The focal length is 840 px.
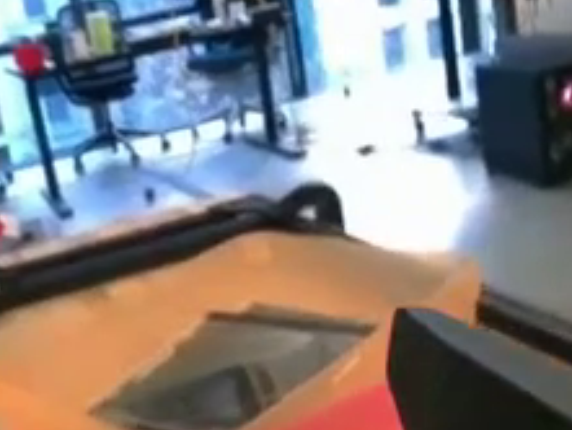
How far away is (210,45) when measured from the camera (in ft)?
14.07

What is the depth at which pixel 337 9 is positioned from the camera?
4652mm

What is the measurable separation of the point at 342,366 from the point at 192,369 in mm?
126

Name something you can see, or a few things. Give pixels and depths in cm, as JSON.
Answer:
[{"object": "grey cases", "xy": [234, 371], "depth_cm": 47.9}]

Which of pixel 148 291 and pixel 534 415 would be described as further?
pixel 148 291

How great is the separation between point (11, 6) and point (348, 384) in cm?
391.2

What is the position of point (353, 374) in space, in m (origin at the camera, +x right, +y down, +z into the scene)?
(0.028, 0.071, 0.392)

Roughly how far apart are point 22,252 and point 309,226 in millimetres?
284

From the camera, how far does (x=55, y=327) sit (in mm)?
670

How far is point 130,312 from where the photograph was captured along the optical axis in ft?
2.22

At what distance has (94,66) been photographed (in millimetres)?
4011

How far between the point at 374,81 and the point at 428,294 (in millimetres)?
4379

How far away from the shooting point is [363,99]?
4.78 meters

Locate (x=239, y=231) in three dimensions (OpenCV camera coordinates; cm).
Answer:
(-4.8, 1.6, 81.4)

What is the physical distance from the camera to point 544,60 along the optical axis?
136.32 inches

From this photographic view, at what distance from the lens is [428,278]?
1.689 ft
